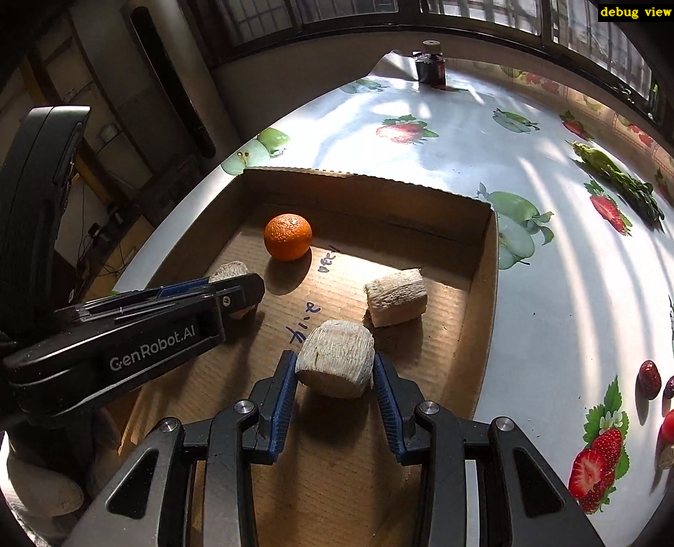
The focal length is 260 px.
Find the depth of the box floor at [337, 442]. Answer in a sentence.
I'd estimate 11.6 cm.
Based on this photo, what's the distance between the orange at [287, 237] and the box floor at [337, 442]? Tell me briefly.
About 12.5 cm, straight-line.
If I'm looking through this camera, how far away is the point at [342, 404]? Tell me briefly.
Around 12.6 cm.
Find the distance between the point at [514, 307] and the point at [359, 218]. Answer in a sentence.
They're about 12.6 cm apart.
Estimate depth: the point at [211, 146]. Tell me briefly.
Depth: 140.9 cm.
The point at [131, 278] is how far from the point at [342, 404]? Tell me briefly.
About 21.9 cm.
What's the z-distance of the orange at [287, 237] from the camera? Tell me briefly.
16.2 cm, roughly.
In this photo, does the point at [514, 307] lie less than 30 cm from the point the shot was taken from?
Yes
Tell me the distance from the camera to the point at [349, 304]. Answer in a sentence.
It's about 15.5 cm away.
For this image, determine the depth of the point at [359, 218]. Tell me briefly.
18.6 cm from the camera.
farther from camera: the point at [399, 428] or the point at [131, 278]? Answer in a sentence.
The point at [131, 278] sits farther back.
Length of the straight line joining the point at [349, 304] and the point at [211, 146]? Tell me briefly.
Around 179.7 cm, point to point.
